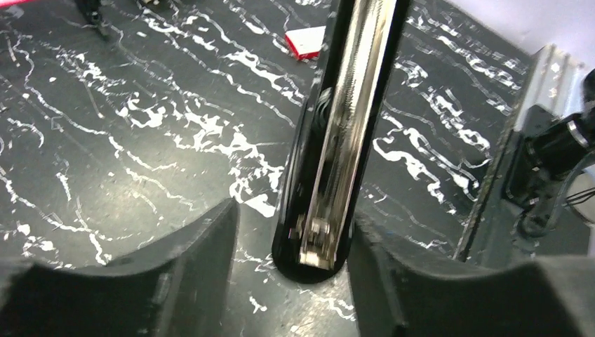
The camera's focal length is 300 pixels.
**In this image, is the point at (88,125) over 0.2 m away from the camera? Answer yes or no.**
yes

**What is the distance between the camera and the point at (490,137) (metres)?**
0.400 m

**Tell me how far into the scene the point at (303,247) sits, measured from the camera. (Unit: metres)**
0.109 m

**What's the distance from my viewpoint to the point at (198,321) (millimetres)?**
81 mm

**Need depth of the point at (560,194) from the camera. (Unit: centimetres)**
36.2 cm

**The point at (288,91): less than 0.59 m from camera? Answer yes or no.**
yes

